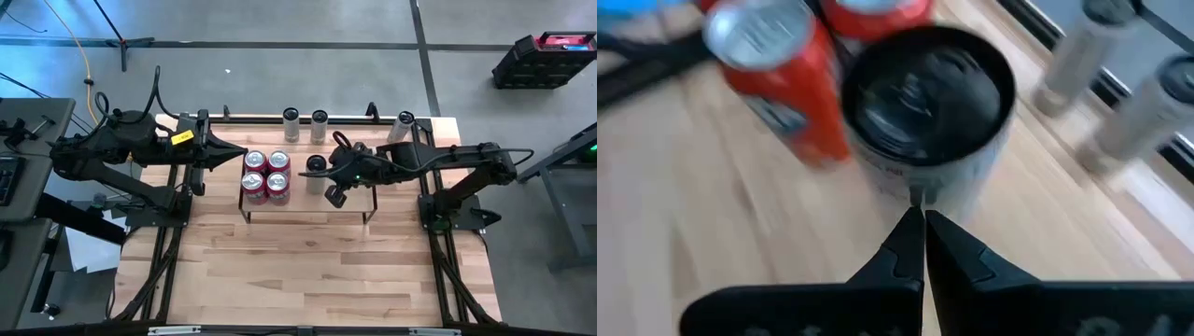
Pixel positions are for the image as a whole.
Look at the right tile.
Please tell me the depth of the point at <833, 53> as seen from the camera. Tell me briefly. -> About 0.173 m from the camera.
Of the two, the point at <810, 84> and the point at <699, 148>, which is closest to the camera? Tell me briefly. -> The point at <810, 84>.
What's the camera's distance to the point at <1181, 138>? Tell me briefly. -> 0.382 m or so.
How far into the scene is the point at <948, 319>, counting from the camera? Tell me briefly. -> Somewhere near 0.074 m.
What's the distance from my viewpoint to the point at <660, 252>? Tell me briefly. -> Depth: 0.394 m.
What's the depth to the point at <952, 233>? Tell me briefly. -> 0.082 m from the camera.
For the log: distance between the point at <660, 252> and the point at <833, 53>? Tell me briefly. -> 0.397 m
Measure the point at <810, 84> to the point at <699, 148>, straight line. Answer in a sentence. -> I get 0.385 m.
